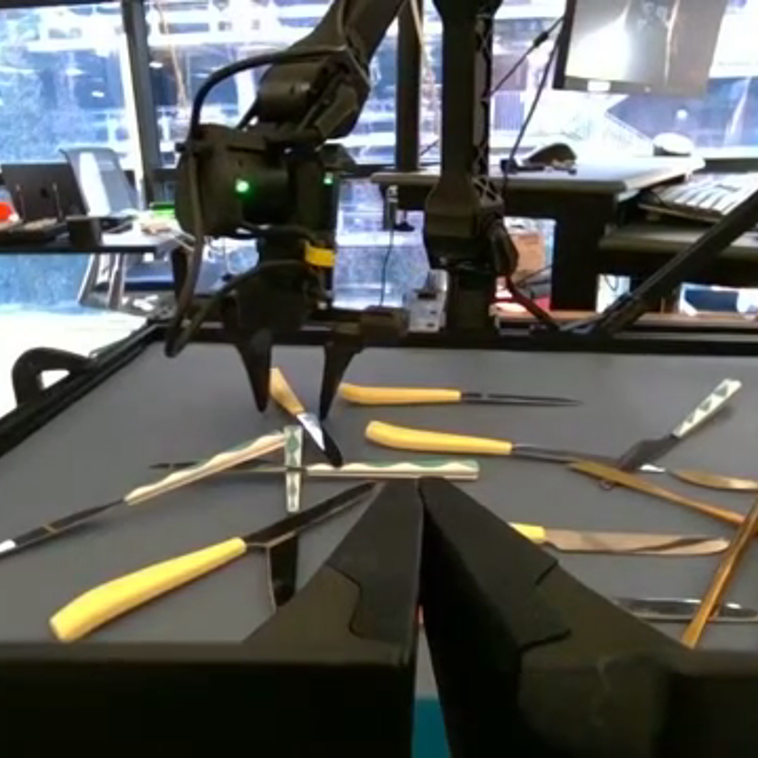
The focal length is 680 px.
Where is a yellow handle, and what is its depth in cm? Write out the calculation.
Location: (148, 582)
Opposite edges: (53, 629), (231, 539)
Span in the image = sqrt((231 - 53)**2 + (629 - 539)**2) = 199 px
Actual span ~ 10.3 cm
Depth = focal length * actual span / span in the image = 680 * 10.3 / 199 = 35.2 cm
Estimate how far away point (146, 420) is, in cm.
58.3
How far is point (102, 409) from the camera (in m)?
0.605
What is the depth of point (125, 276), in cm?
300.4
